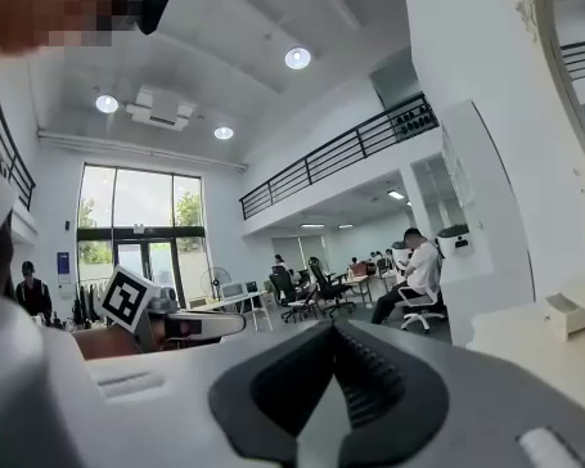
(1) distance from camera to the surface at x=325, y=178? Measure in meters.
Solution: ~4.275 meters
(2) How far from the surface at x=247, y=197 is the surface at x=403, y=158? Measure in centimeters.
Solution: ~496.2 centimeters
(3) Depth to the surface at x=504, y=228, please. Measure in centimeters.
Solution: ~74.3 centimeters
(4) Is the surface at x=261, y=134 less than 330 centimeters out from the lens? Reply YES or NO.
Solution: NO
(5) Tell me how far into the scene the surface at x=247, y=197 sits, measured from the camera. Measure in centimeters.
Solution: ~651.7 centimeters
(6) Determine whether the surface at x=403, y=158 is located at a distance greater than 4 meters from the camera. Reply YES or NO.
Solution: NO
